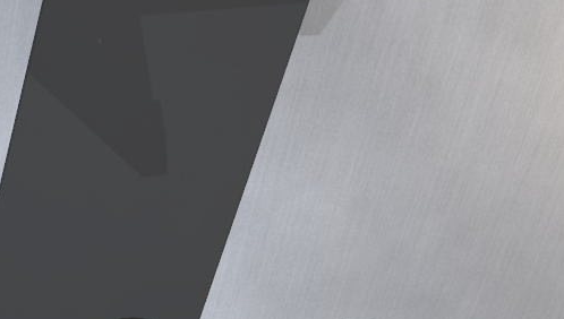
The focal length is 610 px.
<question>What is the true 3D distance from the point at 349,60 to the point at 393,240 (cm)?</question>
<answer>5.8</answer>
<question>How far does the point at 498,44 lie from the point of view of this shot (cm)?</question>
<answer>17.1</answer>
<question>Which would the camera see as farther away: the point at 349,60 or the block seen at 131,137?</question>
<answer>point at 349,60</answer>
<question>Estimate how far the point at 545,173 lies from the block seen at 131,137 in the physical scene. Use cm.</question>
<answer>12.8</answer>
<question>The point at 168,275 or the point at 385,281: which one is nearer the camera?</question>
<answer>point at 168,275</answer>
